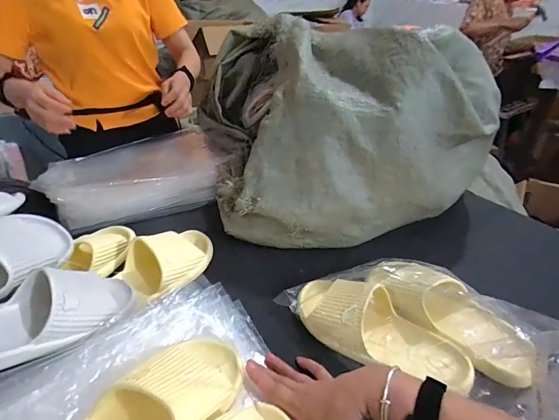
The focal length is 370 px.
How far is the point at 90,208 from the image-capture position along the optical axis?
2.424ft

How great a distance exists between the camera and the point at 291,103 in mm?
639

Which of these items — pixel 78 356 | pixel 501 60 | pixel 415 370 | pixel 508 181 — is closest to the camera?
pixel 78 356

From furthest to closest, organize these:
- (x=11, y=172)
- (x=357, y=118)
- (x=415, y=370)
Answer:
(x=11, y=172)
(x=357, y=118)
(x=415, y=370)

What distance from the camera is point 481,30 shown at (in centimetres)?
231.8

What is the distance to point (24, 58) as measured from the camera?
854 millimetres

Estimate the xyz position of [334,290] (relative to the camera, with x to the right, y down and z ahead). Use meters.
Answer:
(0.082, 0.120, 0.551)

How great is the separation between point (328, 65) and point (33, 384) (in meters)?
0.703

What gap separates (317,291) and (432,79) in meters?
0.391

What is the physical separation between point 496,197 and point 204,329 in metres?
0.983

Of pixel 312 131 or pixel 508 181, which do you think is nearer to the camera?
pixel 312 131

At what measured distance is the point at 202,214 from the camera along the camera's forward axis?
0.812m

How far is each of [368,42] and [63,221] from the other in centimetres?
67.5

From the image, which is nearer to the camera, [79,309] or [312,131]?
[79,309]

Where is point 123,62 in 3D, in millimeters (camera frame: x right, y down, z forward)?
(-383, -362, 907)

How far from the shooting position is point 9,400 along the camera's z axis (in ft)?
1.276

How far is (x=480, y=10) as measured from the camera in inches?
93.01

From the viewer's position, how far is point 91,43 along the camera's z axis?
85.3 cm

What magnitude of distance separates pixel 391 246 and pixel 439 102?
265 mm

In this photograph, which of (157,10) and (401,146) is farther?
(157,10)

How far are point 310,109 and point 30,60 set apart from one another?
69.5 cm

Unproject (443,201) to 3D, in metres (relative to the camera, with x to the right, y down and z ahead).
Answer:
(0.309, -0.017, 0.689)

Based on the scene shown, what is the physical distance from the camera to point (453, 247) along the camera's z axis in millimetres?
704
